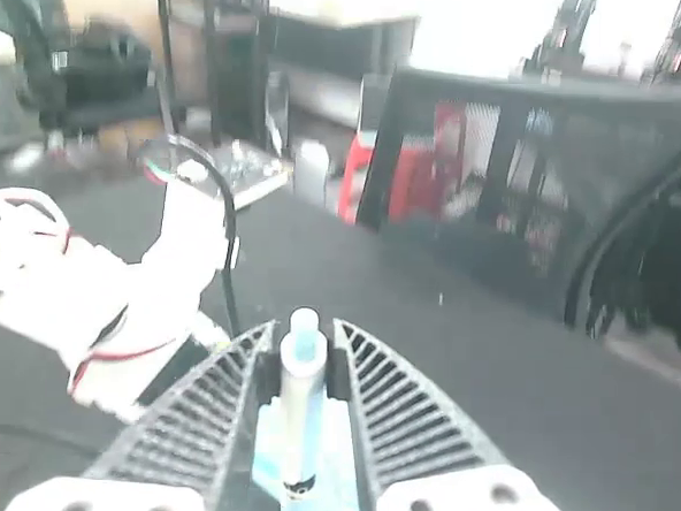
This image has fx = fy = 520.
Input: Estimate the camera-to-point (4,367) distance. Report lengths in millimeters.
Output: 432
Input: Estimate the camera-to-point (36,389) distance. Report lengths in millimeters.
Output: 415
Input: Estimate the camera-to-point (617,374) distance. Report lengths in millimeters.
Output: 453
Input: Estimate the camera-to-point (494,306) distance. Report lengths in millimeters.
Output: 518
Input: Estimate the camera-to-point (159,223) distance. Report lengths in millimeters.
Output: 615
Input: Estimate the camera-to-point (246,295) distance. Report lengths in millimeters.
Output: 518
